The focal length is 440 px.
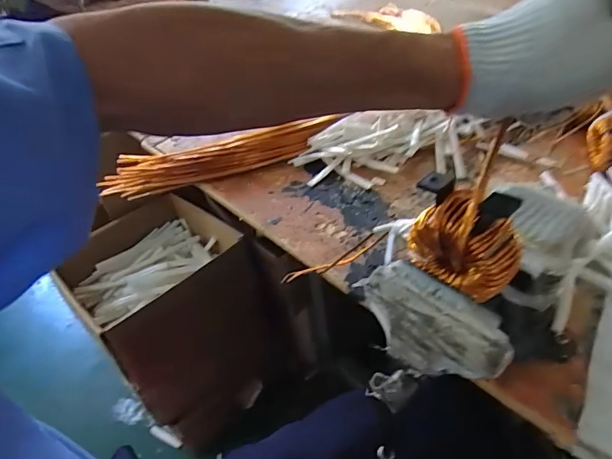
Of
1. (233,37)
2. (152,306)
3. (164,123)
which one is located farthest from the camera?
(152,306)

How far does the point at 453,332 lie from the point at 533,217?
14.6 cm

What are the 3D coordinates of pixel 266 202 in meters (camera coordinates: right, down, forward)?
(-0.056, -0.038, 0.628)

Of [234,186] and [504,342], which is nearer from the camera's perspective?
[504,342]

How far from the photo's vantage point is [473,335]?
0.946 ft

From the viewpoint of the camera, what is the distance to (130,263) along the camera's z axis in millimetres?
1030

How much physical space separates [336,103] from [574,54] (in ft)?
0.46

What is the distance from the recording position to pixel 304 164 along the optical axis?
669mm

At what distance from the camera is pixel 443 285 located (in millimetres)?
316

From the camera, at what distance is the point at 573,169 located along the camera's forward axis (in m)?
0.60

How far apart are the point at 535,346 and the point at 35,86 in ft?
1.42

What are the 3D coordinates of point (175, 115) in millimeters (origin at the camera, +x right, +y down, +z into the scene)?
(-87, -76, 295)

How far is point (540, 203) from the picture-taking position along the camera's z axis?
0.39m

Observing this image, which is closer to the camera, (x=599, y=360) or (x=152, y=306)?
(x=599, y=360)

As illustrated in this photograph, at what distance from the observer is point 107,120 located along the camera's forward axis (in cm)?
29.1

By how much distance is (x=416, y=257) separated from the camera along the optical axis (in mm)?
326

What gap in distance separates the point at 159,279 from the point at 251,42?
82.2 centimetres

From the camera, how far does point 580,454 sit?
1.147 feet

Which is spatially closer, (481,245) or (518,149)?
(481,245)

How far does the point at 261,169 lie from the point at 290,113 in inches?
14.60

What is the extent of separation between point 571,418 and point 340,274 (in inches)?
9.98

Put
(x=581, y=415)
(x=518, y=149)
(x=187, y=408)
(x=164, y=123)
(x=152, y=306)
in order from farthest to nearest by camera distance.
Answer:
(x=187, y=408), (x=152, y=306), (x=518, y=149), (x=581, y=415), (x=164, y=123)

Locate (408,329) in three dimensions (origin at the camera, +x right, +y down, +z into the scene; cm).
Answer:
(7.2, 7.0, 31.0)
